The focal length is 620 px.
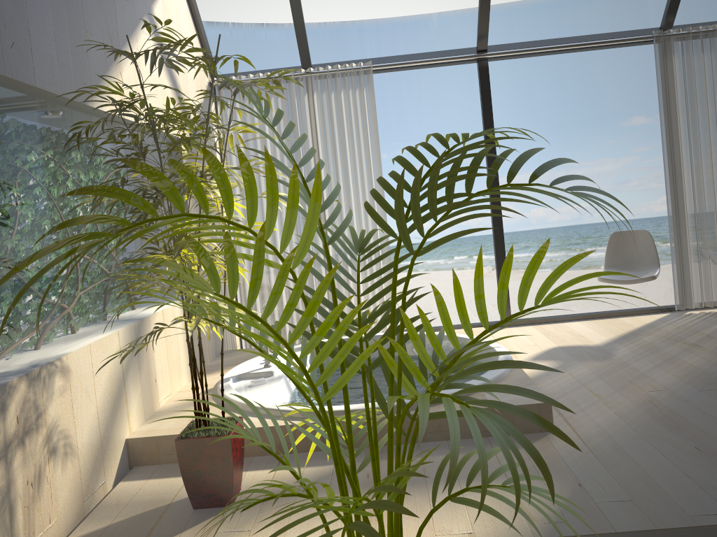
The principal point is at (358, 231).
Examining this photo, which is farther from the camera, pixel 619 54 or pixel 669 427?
pixel 619 54

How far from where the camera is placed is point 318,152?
4.64m

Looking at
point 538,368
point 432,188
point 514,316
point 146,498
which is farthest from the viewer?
point 146,498

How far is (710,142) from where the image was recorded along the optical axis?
454 cm

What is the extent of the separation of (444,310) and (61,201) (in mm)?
1917

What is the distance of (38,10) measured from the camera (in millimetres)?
2284

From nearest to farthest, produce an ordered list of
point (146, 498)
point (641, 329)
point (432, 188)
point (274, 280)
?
1. point (432, 188)
2. point (146, 498)
3. point (641, 329)
4. point (274, 280)

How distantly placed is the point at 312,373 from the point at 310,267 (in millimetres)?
370

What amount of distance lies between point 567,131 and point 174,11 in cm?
1215

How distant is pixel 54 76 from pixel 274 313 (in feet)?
8.82

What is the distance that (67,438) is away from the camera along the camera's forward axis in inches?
86.7

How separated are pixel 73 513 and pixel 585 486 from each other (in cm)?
178

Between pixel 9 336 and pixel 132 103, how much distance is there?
852mm

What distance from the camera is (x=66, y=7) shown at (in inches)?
98.6

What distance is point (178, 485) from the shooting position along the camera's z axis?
2.43m

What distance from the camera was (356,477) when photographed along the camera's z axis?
1.13m

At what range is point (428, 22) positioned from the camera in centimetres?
1484

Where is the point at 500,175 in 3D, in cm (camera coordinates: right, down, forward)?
(339, -135, 1482)

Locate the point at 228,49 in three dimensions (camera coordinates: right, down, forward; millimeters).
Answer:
(-2937, -4107, 14016)

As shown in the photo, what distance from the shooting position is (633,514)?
1.89 metres

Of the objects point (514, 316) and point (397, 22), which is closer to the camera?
point (514, 316)

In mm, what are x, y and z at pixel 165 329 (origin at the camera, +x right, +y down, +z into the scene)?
(-1015, 518, 3260)

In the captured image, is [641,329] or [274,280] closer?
[641,329]
